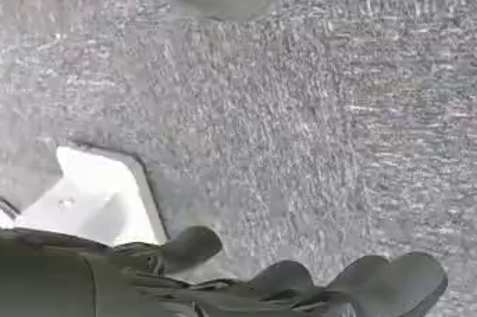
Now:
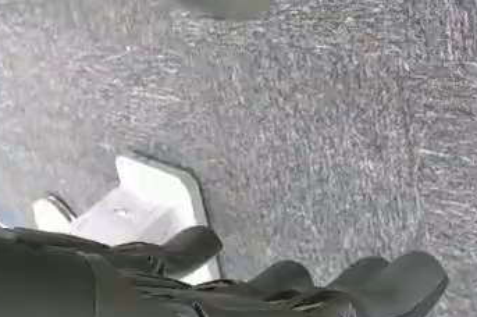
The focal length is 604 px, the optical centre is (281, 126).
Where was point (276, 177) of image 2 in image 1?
[217, 150]
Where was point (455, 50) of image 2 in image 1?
[374, 6]
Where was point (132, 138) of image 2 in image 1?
[71, 128]
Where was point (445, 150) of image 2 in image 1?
[374, 104]
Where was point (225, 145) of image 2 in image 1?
[165, 124]
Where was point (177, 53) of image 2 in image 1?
[107, 36]
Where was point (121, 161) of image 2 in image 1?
[63, 153]
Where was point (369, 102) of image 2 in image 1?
[299, 65]
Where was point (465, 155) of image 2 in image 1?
[392, 106]
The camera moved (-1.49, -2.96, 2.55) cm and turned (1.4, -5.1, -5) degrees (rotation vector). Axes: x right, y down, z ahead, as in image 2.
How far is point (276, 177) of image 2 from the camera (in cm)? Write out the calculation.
In image 1: (217, 150)
Lens distortion: small
Without the rotation = (217, 150) rotated by (-1.4, 5.1, 5) degrees = (268, 161)
Parallax in y = 161 - 177 = -16 px
Pixels from centre = 161 - 126 = 35 px
Depth = (focal length * move down - pixels from centre * move ahead) / parallax = (604 * (-2.96) - 35 * 2.55) / (-16) = (-1787.84 - 89.25) / (-16) = -1877.09 / (-16) = 117.3 cm
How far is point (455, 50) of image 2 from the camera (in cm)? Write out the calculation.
In image 1: (374, 6)
Lens distortion: small
Without the rotation = (374, 6) rotated by (-1.4, 5.1, 5) degrees = (439, 30)
Parallax in y = 30 - 50 = -20 px
Pixels from centre = 30 - 126 = -96 px
Depth = (focal length * move down - pixels from centre * move ahead) / parallax = (604 * (-2.96) - (-96) * 2.55) / (-20) = (-1787.84 - (-244.8)) / (-20) = -1543.04 / (-20) = 77.2 cm
